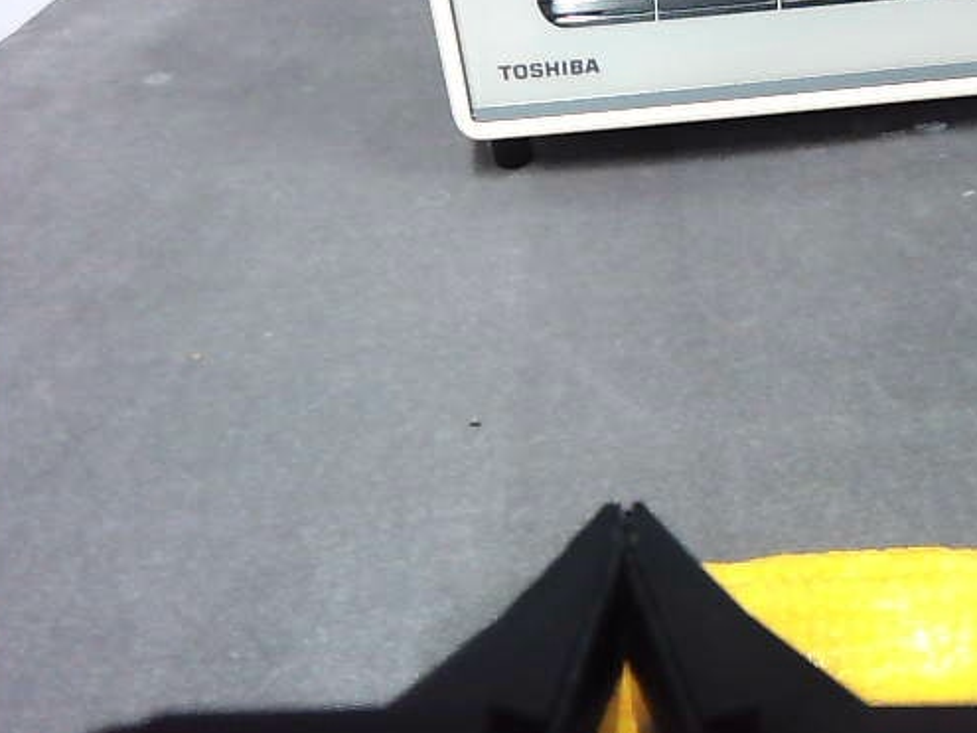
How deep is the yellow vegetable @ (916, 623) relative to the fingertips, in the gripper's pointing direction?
4.1 cm
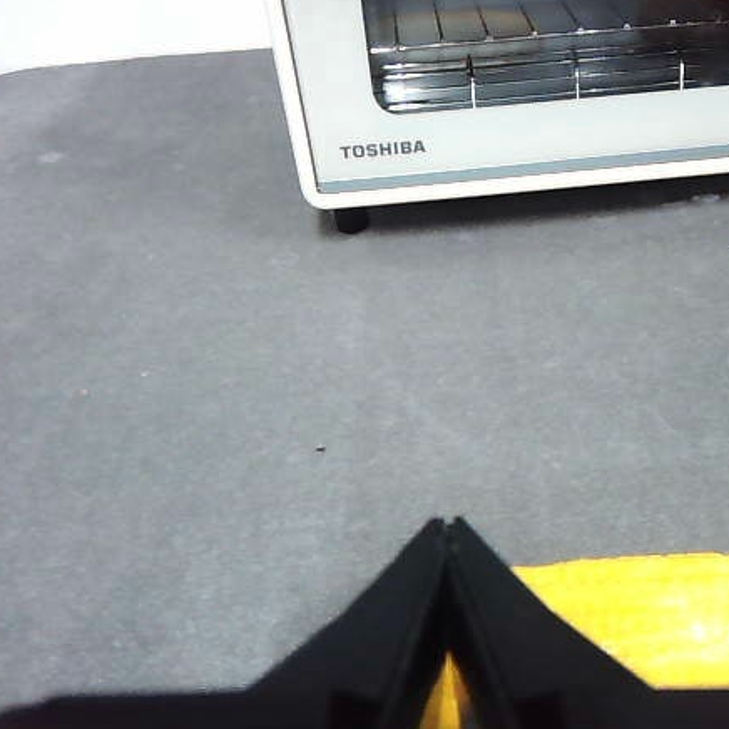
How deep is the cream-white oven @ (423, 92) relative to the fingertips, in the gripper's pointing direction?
28.6 cm
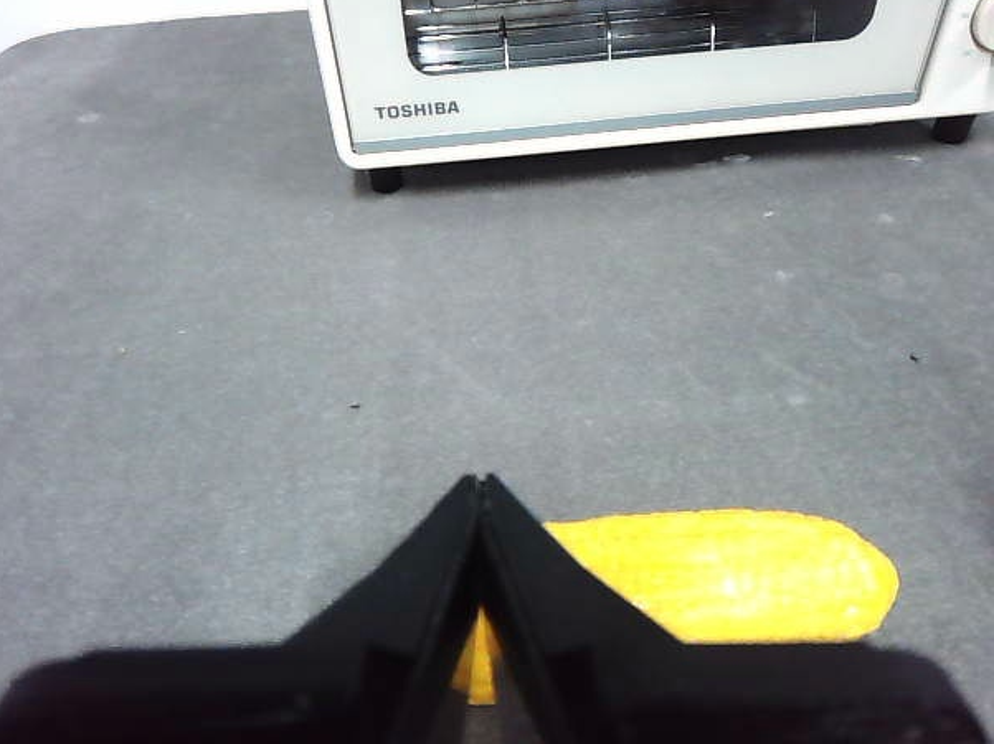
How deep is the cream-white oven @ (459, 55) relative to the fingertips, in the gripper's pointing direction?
28.6 cm
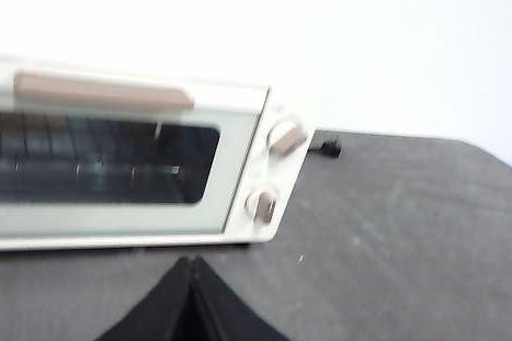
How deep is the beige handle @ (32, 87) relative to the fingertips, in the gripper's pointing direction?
24.3 cm
